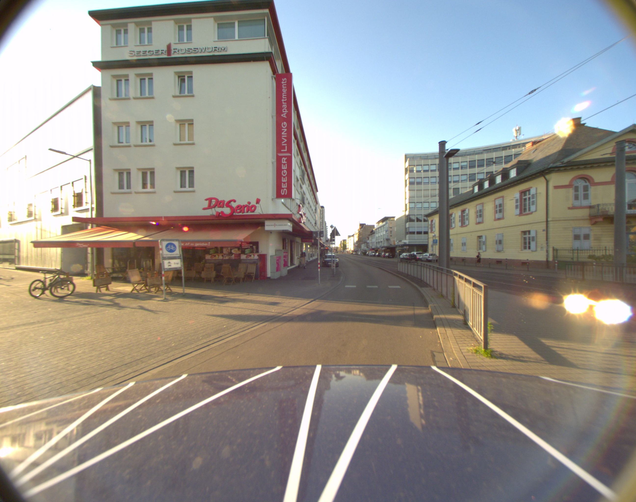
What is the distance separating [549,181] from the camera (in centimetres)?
2004

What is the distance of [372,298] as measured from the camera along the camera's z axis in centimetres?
827

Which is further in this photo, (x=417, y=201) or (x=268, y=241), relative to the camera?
(x=417, y=201)

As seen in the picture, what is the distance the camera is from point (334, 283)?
1210 centimetres

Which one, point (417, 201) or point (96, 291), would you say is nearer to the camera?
point (96, 291)

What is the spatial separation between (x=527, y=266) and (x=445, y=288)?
23220 mm

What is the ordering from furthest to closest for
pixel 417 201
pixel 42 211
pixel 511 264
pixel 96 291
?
1. pixel 417 201
2. pixel 511 264
3. pixel 42 211
4. pixel 96 291

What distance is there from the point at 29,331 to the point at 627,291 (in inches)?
768

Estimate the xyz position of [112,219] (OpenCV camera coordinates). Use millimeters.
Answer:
(-12509, -2059, 13483)

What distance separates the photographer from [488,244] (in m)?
28.0

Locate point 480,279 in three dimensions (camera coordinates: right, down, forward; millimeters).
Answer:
(9195, 1479, 12706)

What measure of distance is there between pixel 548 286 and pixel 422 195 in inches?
2064

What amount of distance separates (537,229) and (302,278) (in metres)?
23.2

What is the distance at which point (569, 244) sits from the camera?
63.6 ft

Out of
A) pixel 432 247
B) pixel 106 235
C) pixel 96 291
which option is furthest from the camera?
pixel 432 247

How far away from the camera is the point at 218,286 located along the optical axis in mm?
11286

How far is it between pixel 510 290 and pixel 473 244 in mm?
25785

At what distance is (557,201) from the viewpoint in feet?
64.2

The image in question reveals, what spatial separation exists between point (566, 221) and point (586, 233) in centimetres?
165

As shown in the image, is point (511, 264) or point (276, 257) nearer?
point (276, 257)

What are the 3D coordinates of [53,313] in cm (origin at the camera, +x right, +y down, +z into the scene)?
(-799, 181, 671)

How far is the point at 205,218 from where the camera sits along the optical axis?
11403 mm

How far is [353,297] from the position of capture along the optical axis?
8.39m
